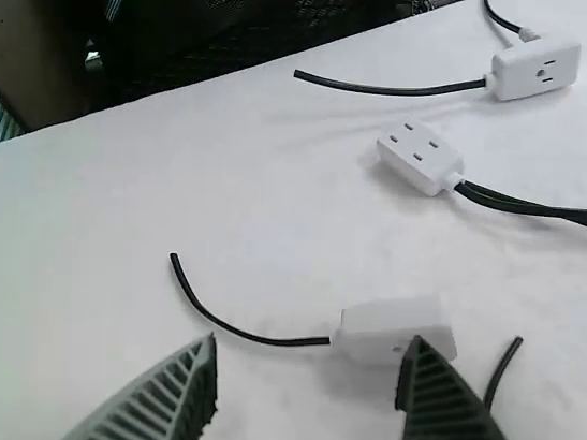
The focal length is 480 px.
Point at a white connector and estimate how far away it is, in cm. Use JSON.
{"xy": [542, 64], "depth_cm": 30.8}
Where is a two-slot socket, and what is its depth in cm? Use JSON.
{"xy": [433, 144], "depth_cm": 29.0}
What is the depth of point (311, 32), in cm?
68.5
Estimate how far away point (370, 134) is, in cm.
34.2
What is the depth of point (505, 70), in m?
0.31
